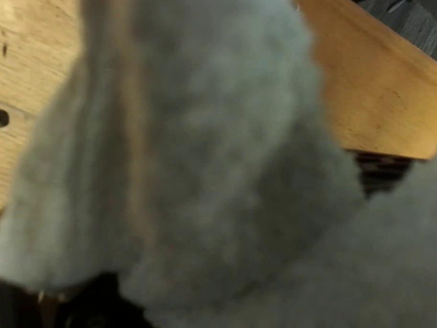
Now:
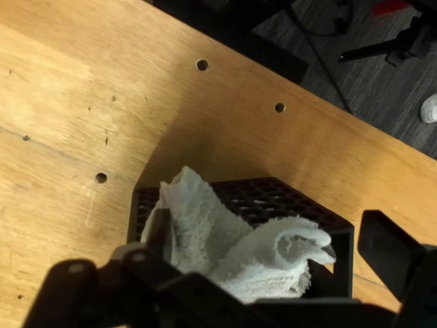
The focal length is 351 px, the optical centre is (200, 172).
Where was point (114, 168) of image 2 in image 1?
[22, 100]
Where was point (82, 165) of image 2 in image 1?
out of view
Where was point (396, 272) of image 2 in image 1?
on the gripper
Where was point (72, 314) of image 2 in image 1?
on the gripper
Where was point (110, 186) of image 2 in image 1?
[18, 133]
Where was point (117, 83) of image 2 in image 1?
out of view
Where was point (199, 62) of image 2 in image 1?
out of view
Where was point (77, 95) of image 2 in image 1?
out of view
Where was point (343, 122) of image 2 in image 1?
[378, 38]
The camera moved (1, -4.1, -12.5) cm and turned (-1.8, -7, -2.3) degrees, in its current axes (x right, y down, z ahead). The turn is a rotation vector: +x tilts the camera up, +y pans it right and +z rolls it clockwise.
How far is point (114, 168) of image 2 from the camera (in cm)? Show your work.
In image 1: (22, 100)
Lens distortion: small
With the camera's turn undone = (22, 100) rotated by (1.8, 7, 2.3) degrees = (75, 86)
Disparity in y = 86 - 168 = -82 px
Pixels from centre = 86 - 172 = -86 px
Depth = (focal length × move down - pixels from centre × move ahead) / disparity = (351 × (-4.1) - (-86) × (-12.5)) / (-82) = (-1439.1 - 1075) / (-82) = -2514.1 / (-82) = 30.7 cm
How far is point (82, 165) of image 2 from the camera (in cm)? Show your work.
In image 1: out of view, so can't triangulate
Depth by eye ≈ 30.6 cm
